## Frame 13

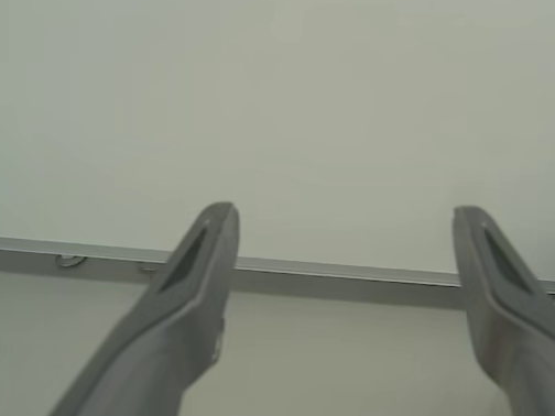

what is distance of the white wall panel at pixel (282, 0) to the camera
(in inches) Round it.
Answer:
Close to 18in.
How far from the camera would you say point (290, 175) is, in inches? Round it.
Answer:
Somewhere near 22in.
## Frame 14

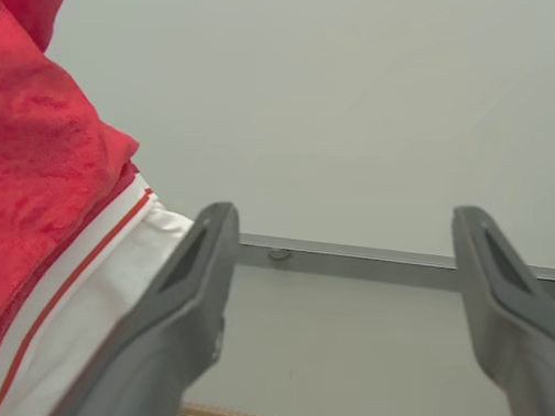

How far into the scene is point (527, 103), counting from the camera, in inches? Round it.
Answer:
Looks like 23in.
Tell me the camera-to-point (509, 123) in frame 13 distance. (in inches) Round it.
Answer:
19in from the camera.
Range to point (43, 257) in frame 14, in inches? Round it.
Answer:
Somewhere near 9in.
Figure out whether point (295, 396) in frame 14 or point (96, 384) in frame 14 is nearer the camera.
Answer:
It looks like point (96, 384) in frame 14 is nearer.
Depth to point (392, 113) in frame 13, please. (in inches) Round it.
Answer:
About 19in from the camera.
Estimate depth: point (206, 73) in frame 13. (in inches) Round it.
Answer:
I'd say 20in.
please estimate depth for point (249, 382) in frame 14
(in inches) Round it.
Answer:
It's 27in away.
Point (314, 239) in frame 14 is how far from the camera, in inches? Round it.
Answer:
Close to 30in.
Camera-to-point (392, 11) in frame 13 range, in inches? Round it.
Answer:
Somewhere near 17in.
